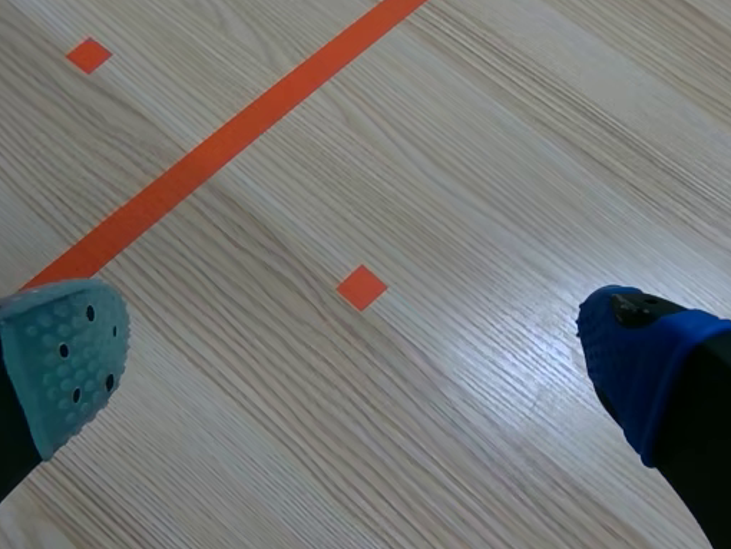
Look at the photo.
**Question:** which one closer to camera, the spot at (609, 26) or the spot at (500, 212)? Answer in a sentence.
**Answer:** The nearer one is the spot at (500, 212).

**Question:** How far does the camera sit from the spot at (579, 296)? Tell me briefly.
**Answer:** About 31.0 cm.

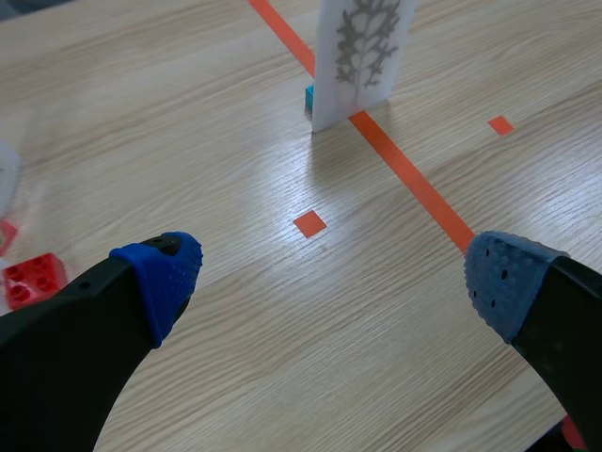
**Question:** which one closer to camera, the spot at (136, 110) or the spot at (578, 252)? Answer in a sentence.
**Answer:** The nearer one is the spot at (578, 252).

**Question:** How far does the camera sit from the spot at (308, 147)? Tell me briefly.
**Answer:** About 34.1 cm.

